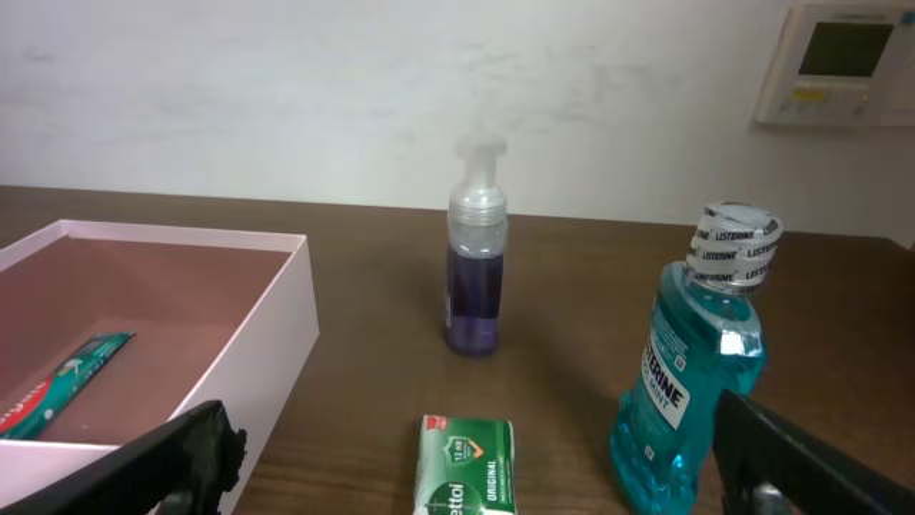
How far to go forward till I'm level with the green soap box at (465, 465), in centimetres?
About 10.7 cm.

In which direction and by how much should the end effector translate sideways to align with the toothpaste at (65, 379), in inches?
10.5 in left.

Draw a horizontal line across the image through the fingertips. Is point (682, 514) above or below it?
Below.

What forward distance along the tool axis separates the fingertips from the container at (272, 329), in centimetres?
About 17.2 cm.

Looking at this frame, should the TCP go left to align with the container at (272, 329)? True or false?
True.

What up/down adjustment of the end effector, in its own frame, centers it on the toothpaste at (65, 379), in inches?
5.4 in down.

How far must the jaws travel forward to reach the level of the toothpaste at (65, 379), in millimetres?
About 177 mm.

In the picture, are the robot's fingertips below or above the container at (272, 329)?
Below.

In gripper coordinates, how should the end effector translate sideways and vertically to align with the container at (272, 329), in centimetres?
11.4 cm left / 9.1 cm down.

